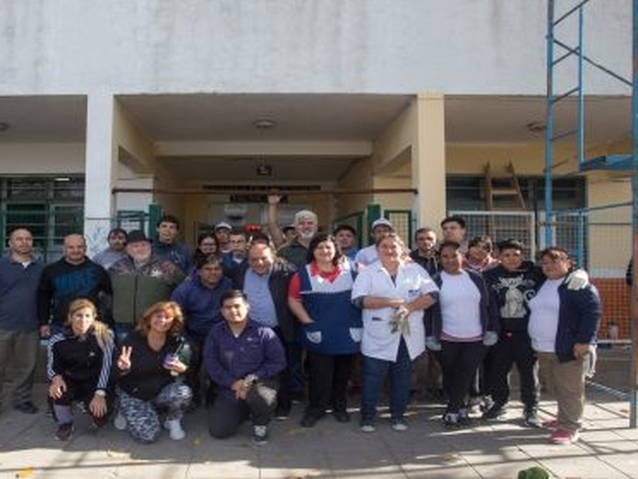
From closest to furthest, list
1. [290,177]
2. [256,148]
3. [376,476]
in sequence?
[376,476]
[256,148]
[290,177]

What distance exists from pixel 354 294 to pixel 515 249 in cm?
149

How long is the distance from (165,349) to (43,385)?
2.66m

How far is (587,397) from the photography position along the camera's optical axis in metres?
6.90

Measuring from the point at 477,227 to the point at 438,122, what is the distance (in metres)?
1.53

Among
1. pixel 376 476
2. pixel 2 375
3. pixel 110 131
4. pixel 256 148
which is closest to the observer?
pixel 376 476

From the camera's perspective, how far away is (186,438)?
493cm

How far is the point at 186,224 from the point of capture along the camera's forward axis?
42.2ft

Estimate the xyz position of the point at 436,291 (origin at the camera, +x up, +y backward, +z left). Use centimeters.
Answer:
(-43, -541, -96)

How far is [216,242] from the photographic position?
6107mm

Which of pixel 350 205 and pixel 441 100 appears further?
pixel 350 205

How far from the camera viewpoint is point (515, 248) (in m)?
5.73

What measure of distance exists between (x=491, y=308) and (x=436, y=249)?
82 cm

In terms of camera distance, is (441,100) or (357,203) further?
(357,203)

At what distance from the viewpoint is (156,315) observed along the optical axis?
192 inches

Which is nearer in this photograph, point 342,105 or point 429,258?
point 429,258

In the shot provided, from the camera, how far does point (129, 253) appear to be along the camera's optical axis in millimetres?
5769

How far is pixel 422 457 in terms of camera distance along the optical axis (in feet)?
15.5

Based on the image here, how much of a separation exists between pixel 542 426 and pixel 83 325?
393 centimetres

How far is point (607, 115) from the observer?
29.6ft

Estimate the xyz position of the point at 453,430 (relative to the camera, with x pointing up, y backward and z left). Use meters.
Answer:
(-1.60, -5.46, -1.12)

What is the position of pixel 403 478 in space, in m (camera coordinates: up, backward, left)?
(-1.59, -4.29, -0.56)

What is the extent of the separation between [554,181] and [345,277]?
672cm
